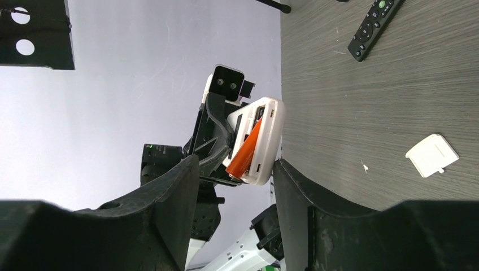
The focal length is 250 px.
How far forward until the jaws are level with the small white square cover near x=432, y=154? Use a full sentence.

Projected onto the approach axis, the distance from the fingertips to the small white square cover near x=432, y=154 comes to 8.2 centimetres.

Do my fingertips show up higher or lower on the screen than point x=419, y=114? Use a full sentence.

The fingertips are lower in the image.

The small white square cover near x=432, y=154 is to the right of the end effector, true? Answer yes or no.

yes

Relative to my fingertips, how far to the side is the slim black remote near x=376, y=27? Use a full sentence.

The off-center distance of the slim black remote near x=376, y=27 from the gripper centerline is 19.1 centimetres right.

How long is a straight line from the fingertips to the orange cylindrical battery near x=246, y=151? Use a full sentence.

From the fingertips, the distance to the orange cylindrical battery near x=246, y=151 comes to 1.1 centimetres.

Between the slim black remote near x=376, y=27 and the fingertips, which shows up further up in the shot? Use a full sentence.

In the shot, the slim black remote near x=376, y=27 appears further up.

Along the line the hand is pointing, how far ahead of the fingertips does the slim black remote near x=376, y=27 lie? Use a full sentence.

Along where the gripper points, the separation between its tips and the slim black remote near x=376, y=27 is 25.0 centimetres.

